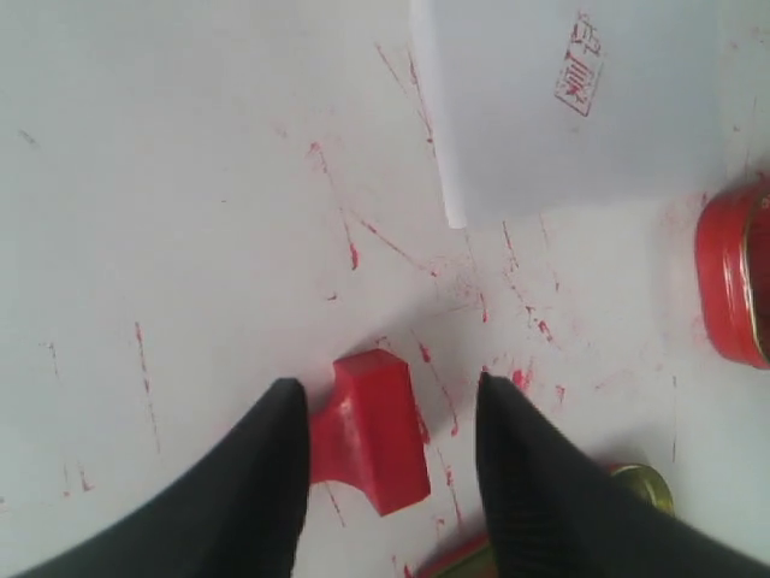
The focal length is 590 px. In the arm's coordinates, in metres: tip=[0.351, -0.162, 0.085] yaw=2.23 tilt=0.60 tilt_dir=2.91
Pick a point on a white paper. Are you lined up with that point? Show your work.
White paper: at (562, 101)
Spot straight below the gripper: (287, 369)
Gap right in the image ≈ 0.105 m
Gap up in the image ≈ 0.093 m
Image right, in the arm's axes = (cos(yaw), sin(yaw)) = (cos(2.23), sin(2.23)) = (-0.612, 0.790)
Image up, in the arm's axes = (-sin(yaw), cos(yaw)) = (-0.790, -0.612)
Move = gap right * image right + gap up * image up = 0.105 * (-0.612, 0.790) + 0.093 * (-0.790, -0.612) = (-0.138, 0.026) m
New position = tip + move = (0.351, -0.162) + (-0.138, 0.026) = (0.213, -0.136) m
Length of the move = sqrt((-0.138)^2 + 0.026^2) = 0.140 m
Lined up (within 0.02 m)? 0.140 >= 0.02, so no
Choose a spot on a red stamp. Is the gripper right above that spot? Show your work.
Red stamp: at (584, 59)
Spot straight below the gripper: (287, 369)
Gap right in the image ≈ 0.115 m
Gap up in the image ≈ 0.109 m
Image right, in the arm's axes = (cos(yaw), sin(yaw)) = (cos(2.23), sin(2.23)) = (-0.612, 0.790)
Image up, in the arm's axes = (-sin(yaw), cos(yaw)) = (-0.790, -0.612)
Move = gap right * image right + gap up * image up = 0.115 * (-0.612, 0.790) + 0.109 * (-0.790, -0.612) = (-0.156, 0.024) m
New position = tip + move = (0.351, -0.162) + (-0.156, 0.024) = (0.195, -0.138) m
Length of the move = sqrt((-0.156)^2 + 0.024^2) = 0.158 m
Lined up (within 0.02 m)? 0.158 >= 0.02, so no
